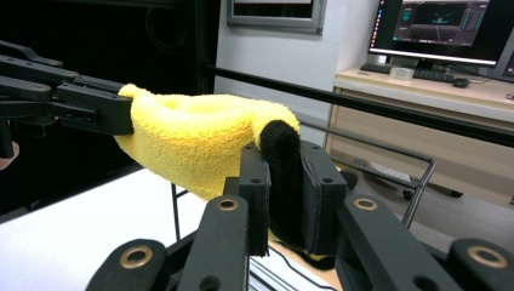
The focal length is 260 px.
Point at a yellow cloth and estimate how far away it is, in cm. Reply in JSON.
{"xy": [193, 130], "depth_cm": 14.0}
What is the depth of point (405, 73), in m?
1.237
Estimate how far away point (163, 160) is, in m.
0.154
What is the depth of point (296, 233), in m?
0.092
